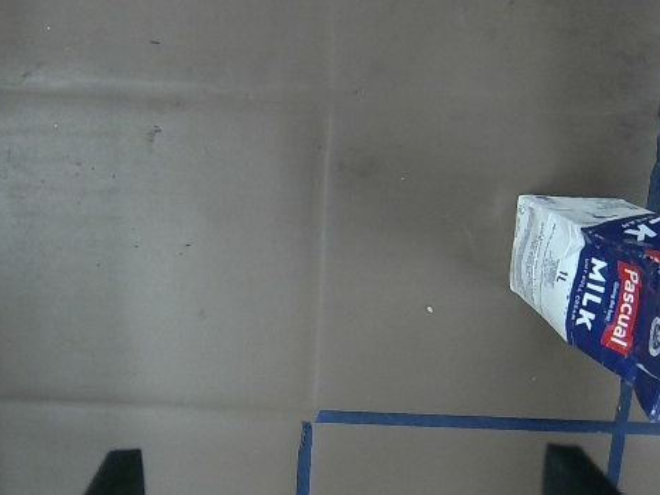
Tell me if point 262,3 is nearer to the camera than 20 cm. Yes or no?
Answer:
no
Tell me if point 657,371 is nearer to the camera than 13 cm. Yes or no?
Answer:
no
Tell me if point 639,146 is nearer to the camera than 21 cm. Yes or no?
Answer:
no
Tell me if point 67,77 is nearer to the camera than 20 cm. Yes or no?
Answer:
no
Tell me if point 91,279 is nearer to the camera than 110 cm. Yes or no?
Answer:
yes
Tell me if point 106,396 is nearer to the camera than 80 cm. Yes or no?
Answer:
yes
